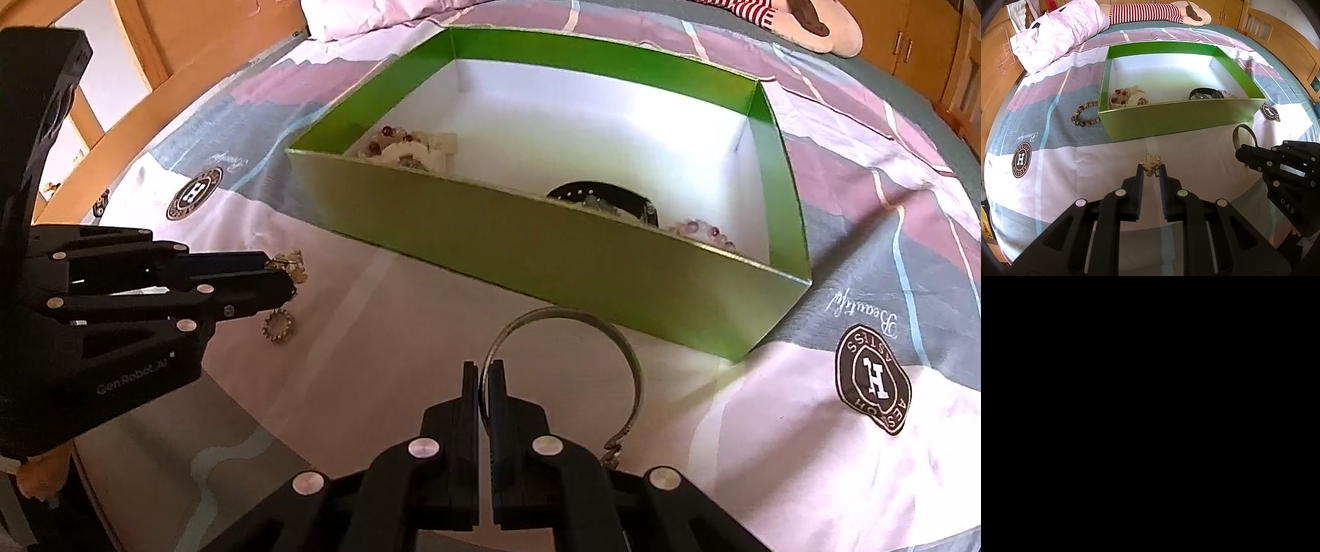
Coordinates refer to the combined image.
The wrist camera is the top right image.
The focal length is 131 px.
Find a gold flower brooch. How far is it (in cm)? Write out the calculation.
Pixel: (1150, 162)
Edge pixels: (1146, 175), (1153, 155)
Apparent span = √((1153 - 1146)² + (175 - 155)²) = 21 px
Actual span ≈ 2.2 cm
Distance from the camera = focal length · actual span / apparent span = 131 · 2.2 / 21 = 13.7 cm
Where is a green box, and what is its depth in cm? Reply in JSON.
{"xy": [1171, 123], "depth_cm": 18.1}
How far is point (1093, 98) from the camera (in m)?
0.25
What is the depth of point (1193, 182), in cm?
16.9
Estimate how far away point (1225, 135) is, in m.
0.21
